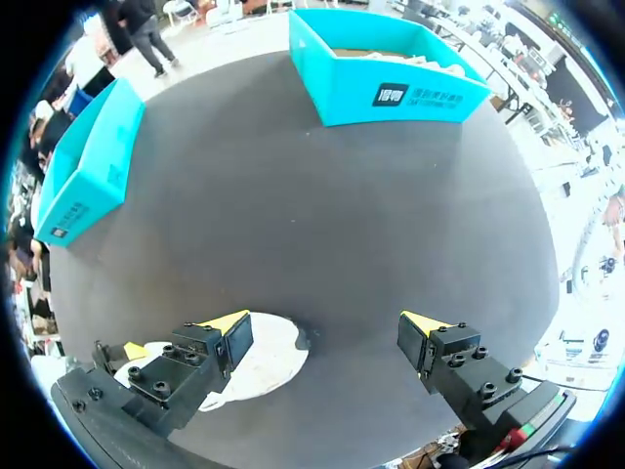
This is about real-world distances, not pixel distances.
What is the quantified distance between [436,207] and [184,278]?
16.07 inches

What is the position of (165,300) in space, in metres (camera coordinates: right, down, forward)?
(-0.244, 0.091, 0.232)

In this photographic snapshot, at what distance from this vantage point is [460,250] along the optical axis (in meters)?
0.296

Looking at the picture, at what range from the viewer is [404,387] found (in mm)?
245

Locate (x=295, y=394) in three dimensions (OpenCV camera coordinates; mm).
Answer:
(-44, 218, 230)

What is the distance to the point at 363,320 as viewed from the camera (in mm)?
260

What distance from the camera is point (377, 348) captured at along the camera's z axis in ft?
0.835

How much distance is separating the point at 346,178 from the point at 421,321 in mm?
248

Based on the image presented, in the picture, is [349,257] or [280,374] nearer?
[280,374]

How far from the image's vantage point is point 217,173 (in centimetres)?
27.7

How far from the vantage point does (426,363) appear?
0.071 metres

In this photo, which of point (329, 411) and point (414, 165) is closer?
point (329, 411)

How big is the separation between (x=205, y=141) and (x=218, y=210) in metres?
0.143

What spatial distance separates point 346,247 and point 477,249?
0.814ft

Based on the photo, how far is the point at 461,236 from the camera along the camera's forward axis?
0.987ft

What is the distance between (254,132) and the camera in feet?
0.971

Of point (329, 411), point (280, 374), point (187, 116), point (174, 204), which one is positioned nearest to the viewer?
point (280, 374)

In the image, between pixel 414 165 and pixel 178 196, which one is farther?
pixel 414 165

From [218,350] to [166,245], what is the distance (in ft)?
0.894

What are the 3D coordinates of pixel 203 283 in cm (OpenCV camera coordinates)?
(-17.1, 6.0, 24.6)

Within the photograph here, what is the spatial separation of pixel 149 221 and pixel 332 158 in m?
0.323

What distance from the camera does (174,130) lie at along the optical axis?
0.284 m

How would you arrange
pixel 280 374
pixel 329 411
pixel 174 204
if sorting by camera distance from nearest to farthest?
pixel 280 374 → pixel 329 411 → pixel 174 204
